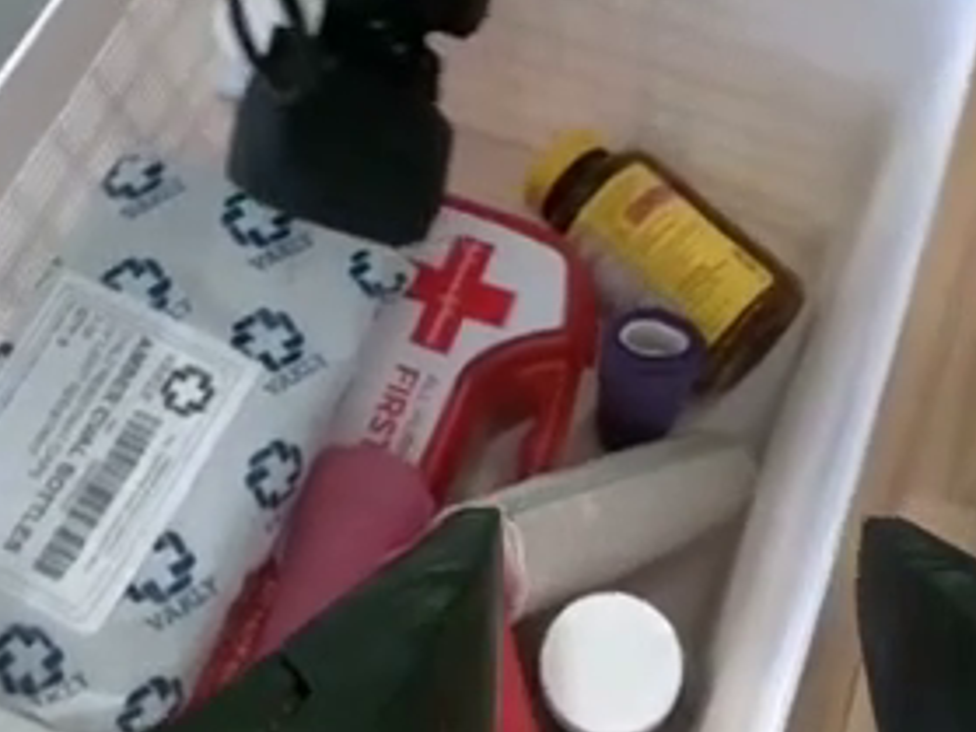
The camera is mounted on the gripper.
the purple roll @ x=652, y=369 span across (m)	0.039
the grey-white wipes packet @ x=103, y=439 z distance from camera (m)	0.371
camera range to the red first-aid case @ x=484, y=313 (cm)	48.2
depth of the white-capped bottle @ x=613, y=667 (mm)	397
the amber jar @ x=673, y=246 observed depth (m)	0.506
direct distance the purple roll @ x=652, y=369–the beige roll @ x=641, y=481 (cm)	4.6
